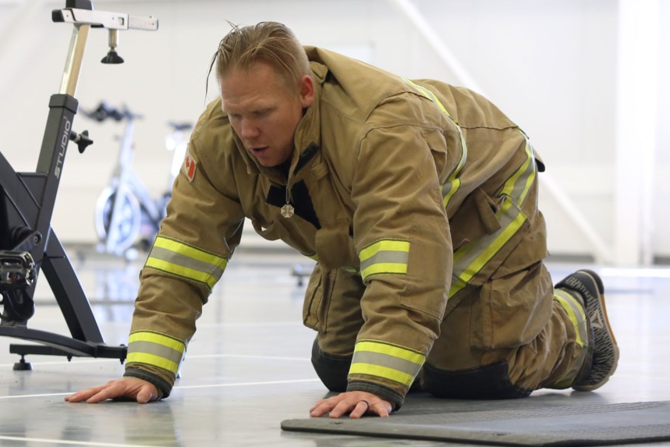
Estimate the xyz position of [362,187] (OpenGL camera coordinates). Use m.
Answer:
(0.05, 0.07, -3.70)

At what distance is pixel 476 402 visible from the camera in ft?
14.2

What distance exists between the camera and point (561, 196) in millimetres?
19901

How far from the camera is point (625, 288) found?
40.3 feet

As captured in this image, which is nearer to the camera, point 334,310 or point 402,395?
point 402,395

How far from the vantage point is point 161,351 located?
4092 mm

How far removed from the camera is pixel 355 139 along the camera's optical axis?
3.73 metres

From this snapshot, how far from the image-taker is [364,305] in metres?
3.62

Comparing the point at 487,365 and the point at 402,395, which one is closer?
the point at 402,395

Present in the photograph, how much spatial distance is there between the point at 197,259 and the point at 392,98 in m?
0.66

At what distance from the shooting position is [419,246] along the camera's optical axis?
357 cm

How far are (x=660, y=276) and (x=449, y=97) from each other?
36.3ft

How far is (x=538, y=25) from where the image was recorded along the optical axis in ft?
68.3

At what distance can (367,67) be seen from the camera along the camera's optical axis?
4.00 m

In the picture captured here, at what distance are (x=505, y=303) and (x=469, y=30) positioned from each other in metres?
17.4

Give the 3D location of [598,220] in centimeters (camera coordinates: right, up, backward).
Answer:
(291, 3, -2068)

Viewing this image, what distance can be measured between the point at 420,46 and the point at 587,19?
2.26 metres

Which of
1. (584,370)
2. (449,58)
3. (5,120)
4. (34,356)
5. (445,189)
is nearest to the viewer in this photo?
(445,189)

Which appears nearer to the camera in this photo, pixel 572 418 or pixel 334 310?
pixel 572 418

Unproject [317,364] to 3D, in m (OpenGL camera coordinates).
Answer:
(-0.04, -0.35, -4.72)

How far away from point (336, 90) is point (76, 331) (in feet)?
4.55

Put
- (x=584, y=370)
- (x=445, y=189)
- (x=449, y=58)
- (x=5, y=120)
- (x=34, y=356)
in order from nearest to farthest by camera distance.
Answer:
(x=445, y=189), (x=584, y=370), (x=34, y=356), (x=449, y=58), (x=5, y=120)

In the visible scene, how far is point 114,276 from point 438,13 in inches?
353
